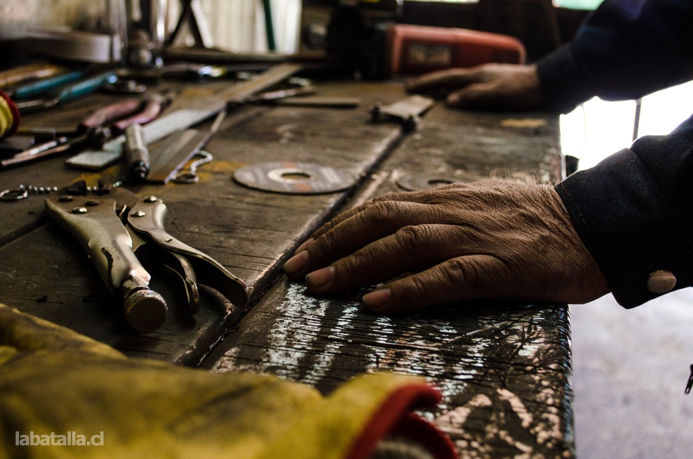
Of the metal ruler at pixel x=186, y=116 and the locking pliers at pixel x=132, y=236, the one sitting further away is the metal ruler.
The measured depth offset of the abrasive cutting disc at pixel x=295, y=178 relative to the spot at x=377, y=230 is eight inches.
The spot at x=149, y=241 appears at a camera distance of twenty-four inches.
